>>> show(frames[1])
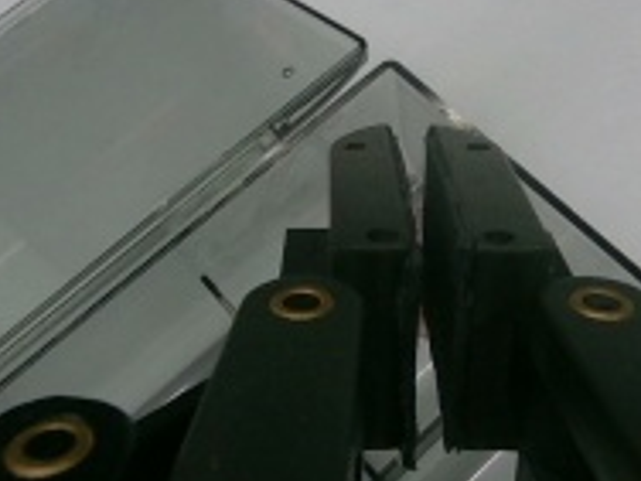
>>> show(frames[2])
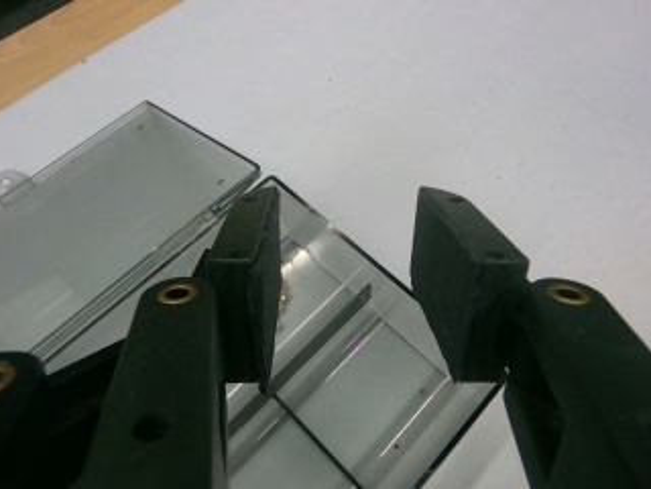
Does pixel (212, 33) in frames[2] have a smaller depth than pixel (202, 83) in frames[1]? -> No.
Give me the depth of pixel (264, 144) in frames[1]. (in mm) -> 161 mm.
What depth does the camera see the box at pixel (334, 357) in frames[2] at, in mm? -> 199 mm.
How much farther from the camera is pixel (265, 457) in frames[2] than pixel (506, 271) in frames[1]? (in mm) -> 98 mm.
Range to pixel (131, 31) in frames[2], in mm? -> 312 mm.
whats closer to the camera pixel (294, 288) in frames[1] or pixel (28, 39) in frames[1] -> Pixel (294, 288) in frames[1].
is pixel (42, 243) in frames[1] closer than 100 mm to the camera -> No.
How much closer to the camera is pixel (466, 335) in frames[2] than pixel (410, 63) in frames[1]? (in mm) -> 135 mm.
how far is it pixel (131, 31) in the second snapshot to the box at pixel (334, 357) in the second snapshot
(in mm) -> 273 mm.
